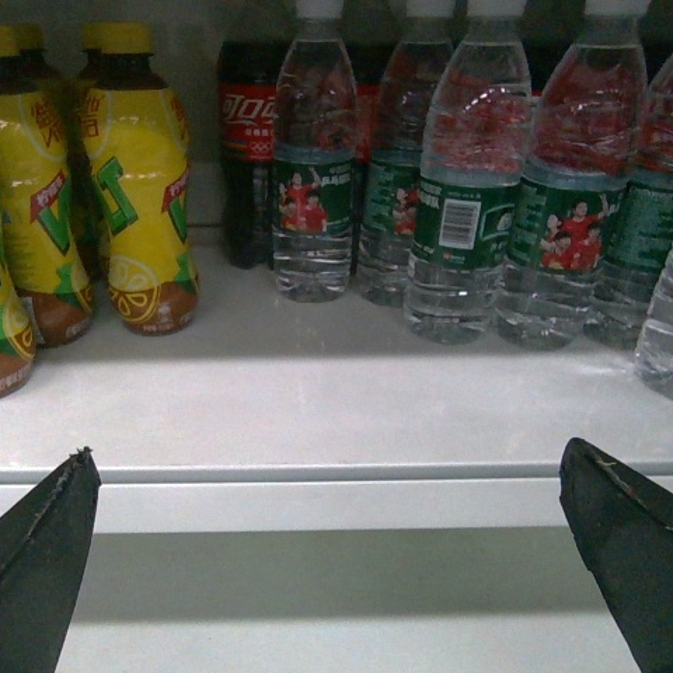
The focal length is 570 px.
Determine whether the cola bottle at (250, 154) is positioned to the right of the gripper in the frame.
No.
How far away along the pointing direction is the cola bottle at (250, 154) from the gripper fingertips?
About 0.407 m, forward only.
